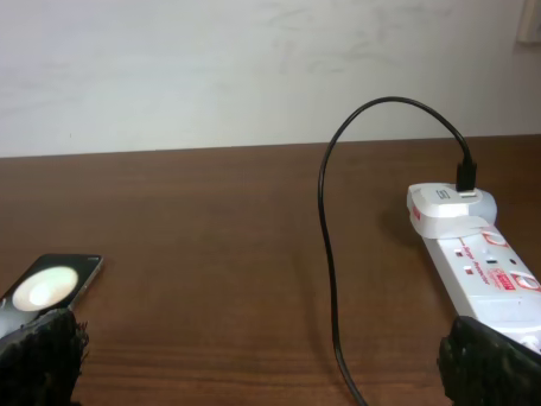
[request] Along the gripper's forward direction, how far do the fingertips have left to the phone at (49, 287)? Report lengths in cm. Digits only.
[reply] 21.4
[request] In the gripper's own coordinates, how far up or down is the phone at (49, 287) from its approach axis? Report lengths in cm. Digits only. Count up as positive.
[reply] -15.8
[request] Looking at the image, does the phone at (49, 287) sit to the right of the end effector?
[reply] No
